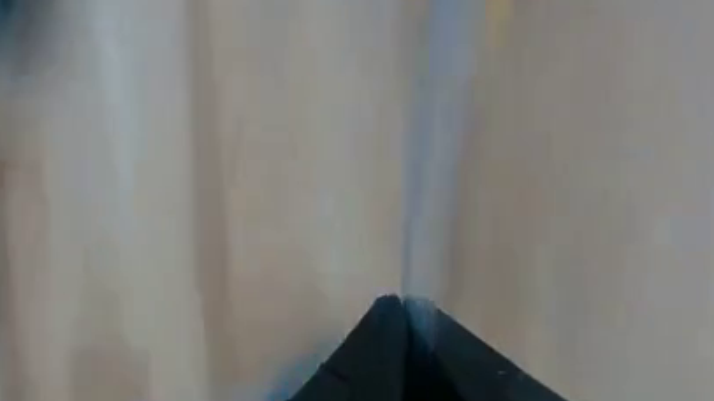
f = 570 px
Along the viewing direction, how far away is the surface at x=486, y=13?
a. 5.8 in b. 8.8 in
b. 8.8 in
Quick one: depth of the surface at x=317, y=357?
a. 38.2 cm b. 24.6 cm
b. 24.6 cm
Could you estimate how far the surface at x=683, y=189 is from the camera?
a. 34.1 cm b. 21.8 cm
b. 21.8 cm
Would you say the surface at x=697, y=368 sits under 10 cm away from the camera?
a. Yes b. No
b. No
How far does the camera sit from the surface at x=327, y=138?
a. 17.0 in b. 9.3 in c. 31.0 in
b. 9.3 in
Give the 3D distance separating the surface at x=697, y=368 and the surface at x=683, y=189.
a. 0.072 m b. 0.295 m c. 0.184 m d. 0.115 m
a. 0.072 m
